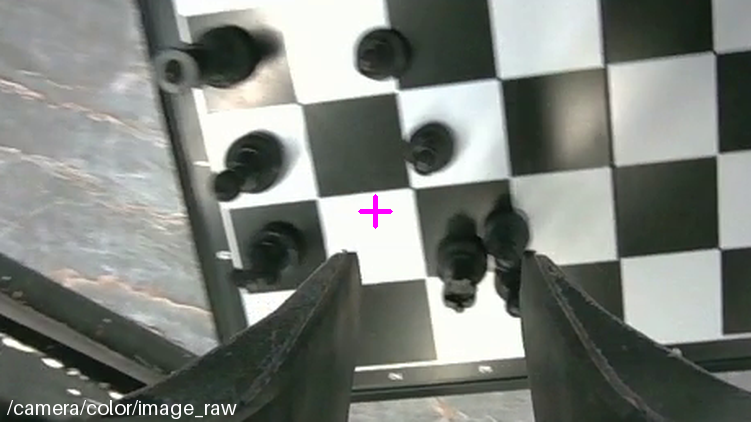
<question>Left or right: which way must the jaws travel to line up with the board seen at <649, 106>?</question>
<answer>Right, judging by the image.</answer>
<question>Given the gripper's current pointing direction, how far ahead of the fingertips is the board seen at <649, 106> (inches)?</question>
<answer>Estimated 2.9 in.</answer>
